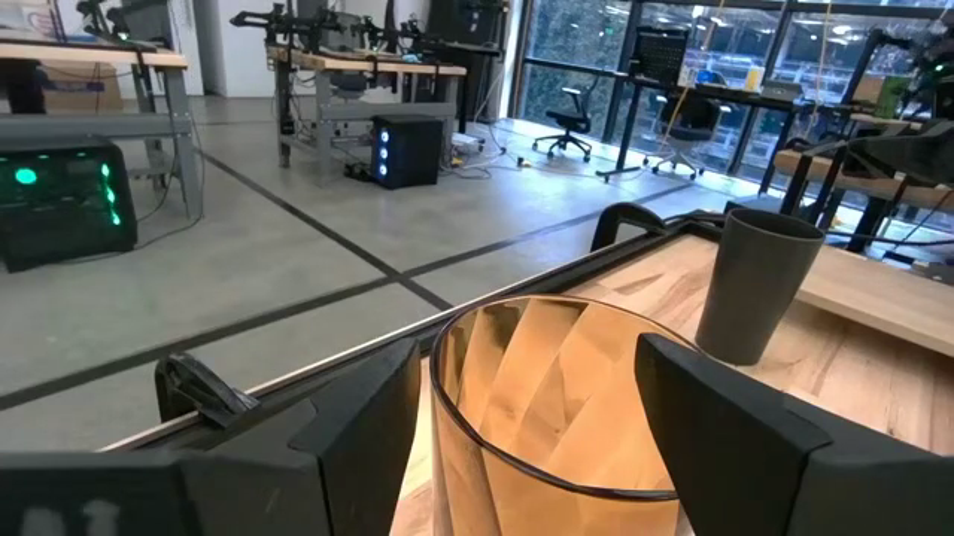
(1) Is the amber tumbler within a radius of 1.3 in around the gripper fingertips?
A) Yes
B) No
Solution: B)
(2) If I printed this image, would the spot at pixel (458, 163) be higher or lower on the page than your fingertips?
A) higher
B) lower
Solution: A)
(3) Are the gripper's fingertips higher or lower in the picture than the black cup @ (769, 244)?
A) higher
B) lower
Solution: B)
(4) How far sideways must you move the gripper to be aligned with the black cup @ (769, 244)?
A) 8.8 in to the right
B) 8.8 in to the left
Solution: A)
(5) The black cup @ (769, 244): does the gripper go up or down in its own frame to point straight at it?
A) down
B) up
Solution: A)
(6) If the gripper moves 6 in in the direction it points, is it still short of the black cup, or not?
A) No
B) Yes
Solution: B)
